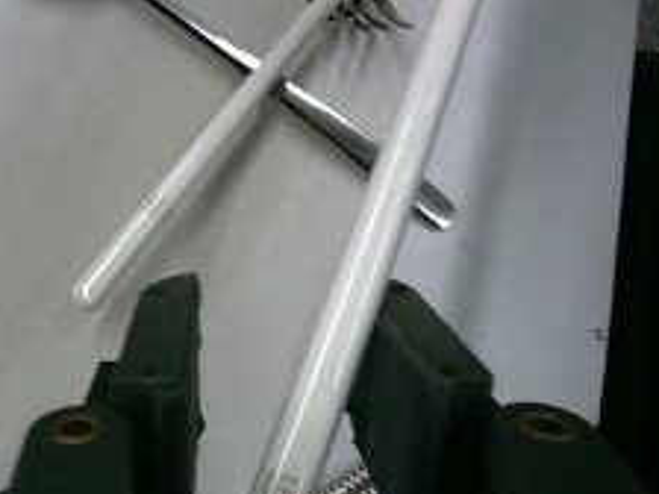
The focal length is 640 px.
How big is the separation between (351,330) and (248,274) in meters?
0.08

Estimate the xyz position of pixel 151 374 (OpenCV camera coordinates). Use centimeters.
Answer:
(-2.1, 1.5, 7.3)

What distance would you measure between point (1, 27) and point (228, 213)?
0.10 m

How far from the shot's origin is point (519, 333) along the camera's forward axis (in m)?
0.17

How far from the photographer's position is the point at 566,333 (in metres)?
0.17

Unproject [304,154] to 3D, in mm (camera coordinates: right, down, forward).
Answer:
(-8, -26, 185)

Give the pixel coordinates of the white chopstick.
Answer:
[419, 116]

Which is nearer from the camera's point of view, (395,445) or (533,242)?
(395,445)

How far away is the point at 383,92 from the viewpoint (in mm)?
196

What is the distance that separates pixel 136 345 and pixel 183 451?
16 millimetres

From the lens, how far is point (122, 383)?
0.232 ft

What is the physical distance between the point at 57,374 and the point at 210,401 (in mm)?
40

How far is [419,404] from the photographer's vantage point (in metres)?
0.08

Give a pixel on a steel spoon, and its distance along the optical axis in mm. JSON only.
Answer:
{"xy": [186, 16], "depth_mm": 196}

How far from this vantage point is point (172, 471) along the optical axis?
0.232ft

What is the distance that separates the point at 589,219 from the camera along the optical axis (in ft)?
0.60

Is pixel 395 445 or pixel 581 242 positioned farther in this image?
pixel 581 242

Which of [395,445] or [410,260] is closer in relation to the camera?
[395,445]

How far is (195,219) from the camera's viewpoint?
0.17 meters
